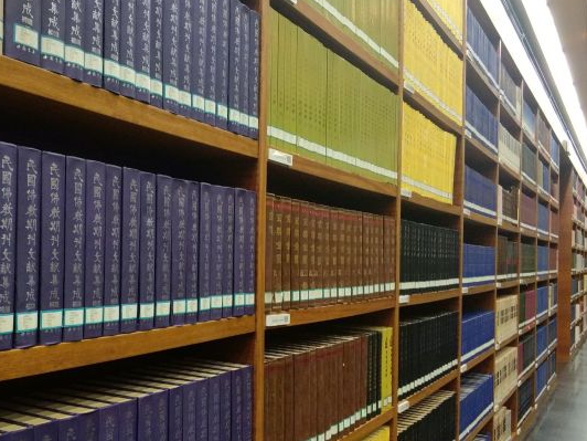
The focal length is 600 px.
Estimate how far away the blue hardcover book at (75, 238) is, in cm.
94.7
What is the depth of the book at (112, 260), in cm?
101.3
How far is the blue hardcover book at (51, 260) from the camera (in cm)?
91.1
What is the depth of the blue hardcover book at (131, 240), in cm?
104.7
